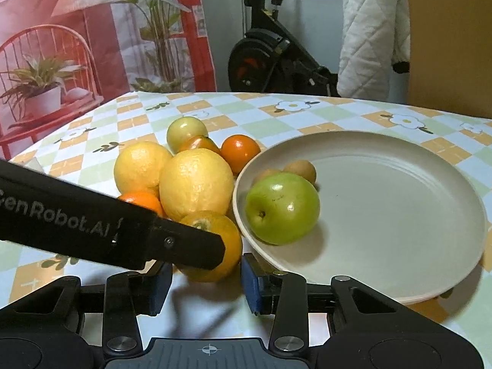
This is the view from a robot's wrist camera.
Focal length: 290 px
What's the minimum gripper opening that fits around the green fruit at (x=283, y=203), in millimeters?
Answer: 49 mm
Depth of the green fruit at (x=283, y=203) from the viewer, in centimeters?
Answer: 16.6 cm
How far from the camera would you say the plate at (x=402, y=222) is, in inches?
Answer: 6.9 in
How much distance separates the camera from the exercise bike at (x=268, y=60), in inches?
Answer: 46.4 in
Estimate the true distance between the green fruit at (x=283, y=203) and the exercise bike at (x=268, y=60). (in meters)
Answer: 1.206 m
